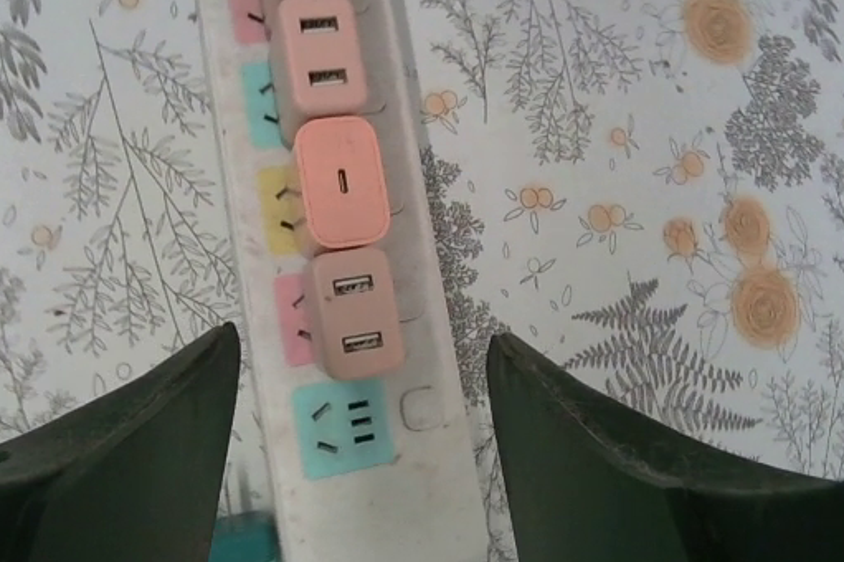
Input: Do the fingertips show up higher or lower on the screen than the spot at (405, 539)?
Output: higher
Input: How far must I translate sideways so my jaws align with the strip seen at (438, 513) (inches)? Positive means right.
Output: 1.1
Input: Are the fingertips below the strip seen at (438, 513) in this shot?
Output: no
